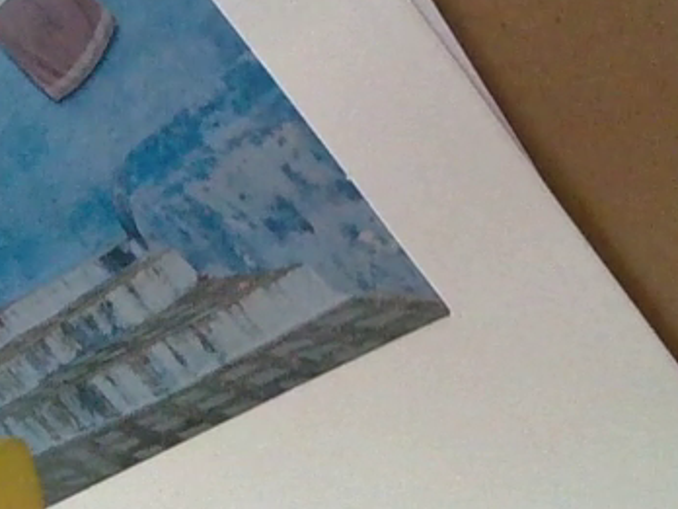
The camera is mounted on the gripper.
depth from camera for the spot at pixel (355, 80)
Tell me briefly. Approximately 104mm.
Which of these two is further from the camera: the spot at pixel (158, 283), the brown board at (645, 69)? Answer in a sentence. The spot at pixel (158, 283) is the more distant one.
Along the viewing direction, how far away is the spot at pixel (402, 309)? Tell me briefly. Somewhere near 120mm.
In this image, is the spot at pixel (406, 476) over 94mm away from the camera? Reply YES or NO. YES
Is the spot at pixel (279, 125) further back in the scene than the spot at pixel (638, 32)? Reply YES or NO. YES
